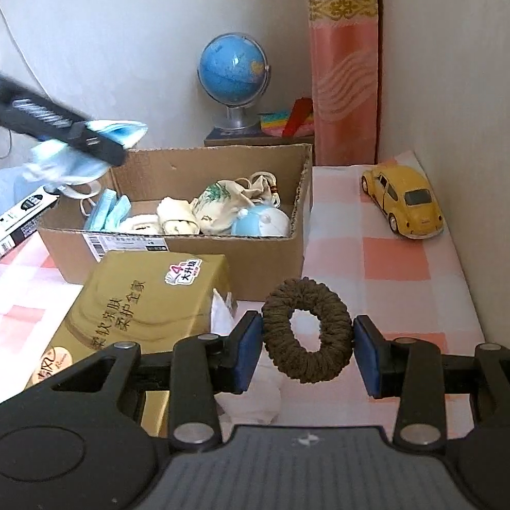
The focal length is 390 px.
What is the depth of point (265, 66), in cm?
99.9
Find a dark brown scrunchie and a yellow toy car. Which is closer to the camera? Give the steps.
Dark brown scrunchie: pixel (308, 294), depth ≈ 13.5 cm
Yellow toy car: pixel (400, 190), depth ≈ 34.3 cm
Comparison: 13.5 < 34.3
Closer: dark brown scrunchie
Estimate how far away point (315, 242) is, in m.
0.34
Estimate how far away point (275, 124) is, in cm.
107.1
